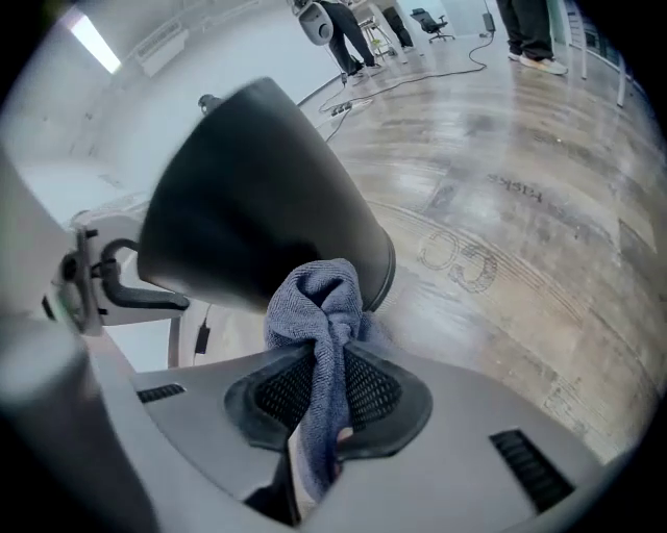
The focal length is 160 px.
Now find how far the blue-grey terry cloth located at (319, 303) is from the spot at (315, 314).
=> 0.9cm
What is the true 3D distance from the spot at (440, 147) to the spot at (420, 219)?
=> 21.0cm
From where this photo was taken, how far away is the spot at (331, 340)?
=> 9.6cm
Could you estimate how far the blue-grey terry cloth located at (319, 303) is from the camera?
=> 11.0cm
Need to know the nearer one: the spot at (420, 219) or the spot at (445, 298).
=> the spot at (445, 298)
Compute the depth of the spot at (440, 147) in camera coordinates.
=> 26.2cm
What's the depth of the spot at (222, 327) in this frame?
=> 49.4cm
